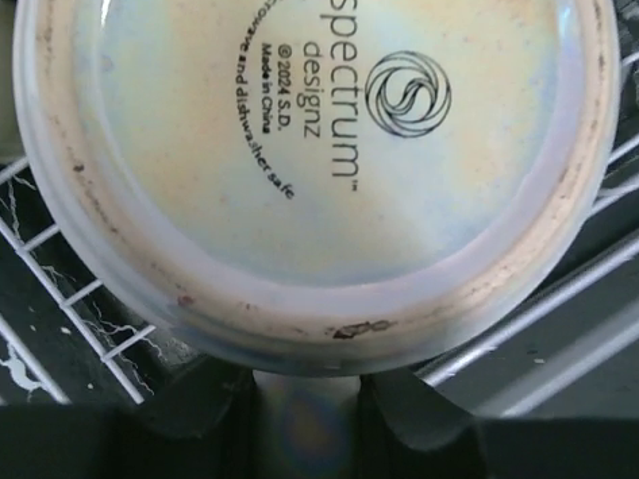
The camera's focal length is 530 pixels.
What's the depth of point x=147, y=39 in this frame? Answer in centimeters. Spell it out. seven centimetres
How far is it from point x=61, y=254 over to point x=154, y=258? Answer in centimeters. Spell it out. twenty centimetres
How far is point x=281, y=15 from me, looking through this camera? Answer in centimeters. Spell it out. seven centimetres
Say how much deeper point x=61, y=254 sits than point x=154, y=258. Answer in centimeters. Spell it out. seventeen centimetres
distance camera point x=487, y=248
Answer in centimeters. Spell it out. eight centimetres
